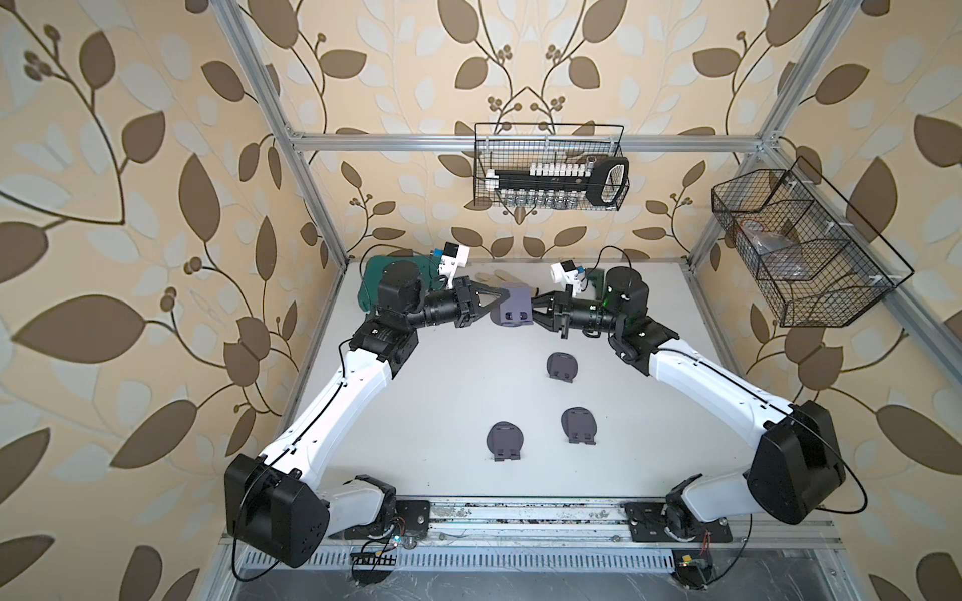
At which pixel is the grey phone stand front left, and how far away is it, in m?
(504, 440), 0.855 m
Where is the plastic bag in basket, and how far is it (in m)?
(781, 257), 0.713 m
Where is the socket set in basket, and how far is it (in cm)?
(602, 181), 85.1 cm
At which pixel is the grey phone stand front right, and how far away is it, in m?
(578, 423), 0.880 m
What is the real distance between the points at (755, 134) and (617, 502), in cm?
94.1
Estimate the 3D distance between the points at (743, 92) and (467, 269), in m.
0.85
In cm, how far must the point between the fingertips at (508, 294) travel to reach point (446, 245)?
14.3
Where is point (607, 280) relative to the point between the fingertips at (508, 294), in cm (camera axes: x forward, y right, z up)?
-6.1, 16.1, 2.3
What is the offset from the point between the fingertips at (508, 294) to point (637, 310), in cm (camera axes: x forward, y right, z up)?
-6.0, 21.1, -2.6
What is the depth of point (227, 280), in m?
0.76
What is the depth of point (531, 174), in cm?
83.7
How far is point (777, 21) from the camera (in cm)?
74.8
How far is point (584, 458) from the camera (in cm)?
84.2
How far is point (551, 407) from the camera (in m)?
0.92
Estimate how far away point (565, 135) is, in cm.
92.4
